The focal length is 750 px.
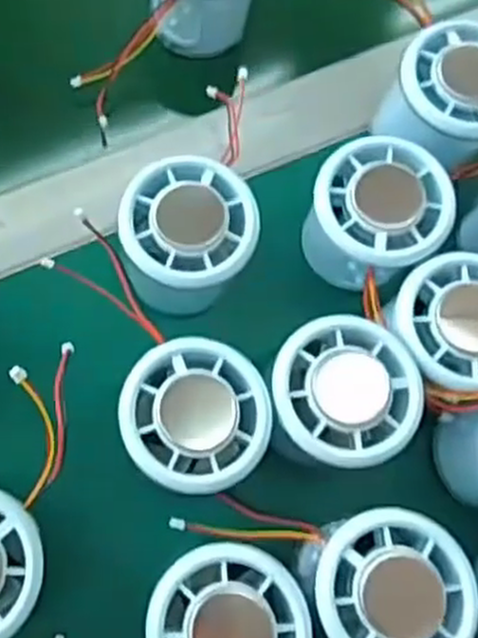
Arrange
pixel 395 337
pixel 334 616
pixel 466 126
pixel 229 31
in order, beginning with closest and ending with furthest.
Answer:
1. pixel 334 616
2. pixel 395 337
3. pixel 466 126
4. pixel 229 31

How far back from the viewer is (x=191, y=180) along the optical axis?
0.31 m

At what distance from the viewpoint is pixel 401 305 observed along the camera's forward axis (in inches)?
12.44

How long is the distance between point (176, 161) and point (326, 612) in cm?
18.1

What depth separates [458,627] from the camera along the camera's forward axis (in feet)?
0.93

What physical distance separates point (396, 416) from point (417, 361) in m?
0.02

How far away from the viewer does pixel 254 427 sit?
290 mm

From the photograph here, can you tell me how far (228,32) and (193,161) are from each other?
125 millimetres

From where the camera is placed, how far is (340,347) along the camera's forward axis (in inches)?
12.00

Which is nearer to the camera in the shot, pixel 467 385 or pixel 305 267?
pixel 467 385

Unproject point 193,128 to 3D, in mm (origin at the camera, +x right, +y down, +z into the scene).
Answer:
(-24, -97, 378)

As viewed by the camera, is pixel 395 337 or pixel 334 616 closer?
pixel 334 616

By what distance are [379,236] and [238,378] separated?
8.5 cm

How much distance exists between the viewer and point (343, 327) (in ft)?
1.00

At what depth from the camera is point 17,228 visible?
346mm

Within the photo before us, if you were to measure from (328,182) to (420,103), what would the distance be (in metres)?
0.06

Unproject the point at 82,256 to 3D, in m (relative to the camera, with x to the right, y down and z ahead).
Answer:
(-0.076, -0.030, 0.355)

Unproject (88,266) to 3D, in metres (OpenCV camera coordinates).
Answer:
(-0.073, -0.026, 0.357)

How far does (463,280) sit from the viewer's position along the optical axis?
32.3cm

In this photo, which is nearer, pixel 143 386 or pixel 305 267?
pixel 143 386

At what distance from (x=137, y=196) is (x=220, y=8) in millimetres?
144

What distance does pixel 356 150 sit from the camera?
1.078 feet

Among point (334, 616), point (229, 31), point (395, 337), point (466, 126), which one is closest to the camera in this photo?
point (334, 616)
